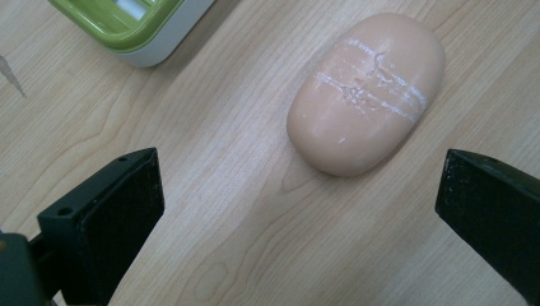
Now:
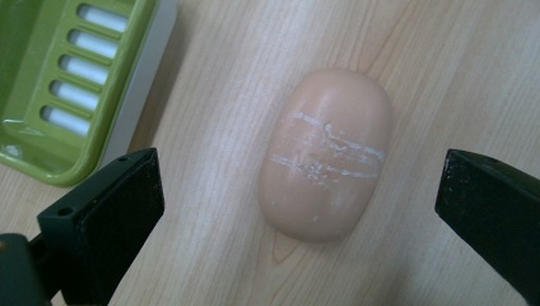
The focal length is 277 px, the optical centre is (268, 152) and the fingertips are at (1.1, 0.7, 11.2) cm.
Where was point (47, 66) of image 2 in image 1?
out of view
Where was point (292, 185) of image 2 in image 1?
[328, 103]
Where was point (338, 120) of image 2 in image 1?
[391, 53]
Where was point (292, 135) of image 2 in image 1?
[342, 58]
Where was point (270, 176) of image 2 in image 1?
[309, 91]
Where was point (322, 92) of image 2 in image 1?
[384, 28]
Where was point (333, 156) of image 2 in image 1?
[376, 85]
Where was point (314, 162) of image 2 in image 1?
[356, 86]
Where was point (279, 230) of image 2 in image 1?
[299, 150]
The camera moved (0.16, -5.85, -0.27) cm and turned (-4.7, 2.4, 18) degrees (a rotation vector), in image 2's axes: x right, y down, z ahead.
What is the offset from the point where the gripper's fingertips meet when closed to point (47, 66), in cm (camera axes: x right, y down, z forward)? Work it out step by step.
Same point in image 1: out of view, so can't triangulate
Estimated depth ≈ 17.7 cm
Right of the camera ≈ -14.3 cm
Down from the camera ≈ -5.5 cm
From the fingertips = (right, down, depth) − fingertips = (-14.3, -5.5, 17.7) − (1.1, 0.7, 11.2) = (-15.4, -6.2, 6.5) cm
Between the fingers? no
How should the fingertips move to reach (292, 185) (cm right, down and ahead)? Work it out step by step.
Same point in image 1: (328, 103)
Lens distortion: small
Corrected for the turn = (328, 103) rotated by (4.7, -2.4, -18) degrees = (295, 65)
Shift in y = 65 − 185 = -120 px
Pixels from centre = 65 − 152 = -87 px
Depth = (focal length × move down − pixels from centre × move ahead) ÷ shift = (277 × (-5.85) − (-87) × (-0.27)) ÷ (-120) = (-1620.45 − 23.49) ÷ (-120) = -1643.94 ÷ (-120) = 13.7 cm
Right of the camera = (x − centre x) × depth ÷ focal length = (292 − 268) × 13.7 ÷ 277 = 1.2 cm
Down from the camera = (y − centre y) × depth ÷ focal length = (185 − 152) × 13.7 ÷ 277 = 1.6 cm
From the fingertips = (right, down, depth) − fingertips = (1.2, 1.6, 13.7) − (1.1, 0.7, 11.2) = (0.1, 0.9, 2.5) cm
Between the fingers? no
